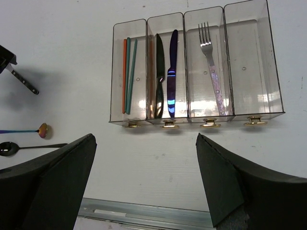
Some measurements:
[request] Give me the side offset to the containers seen at (192,16), measured from the fingertips. [inches]
[reply] Right 3.4in
[request] Give me the side offset to the metal rail seen at (144,213), measured from the fingertips. [inches]
[reply] Left 0.6in
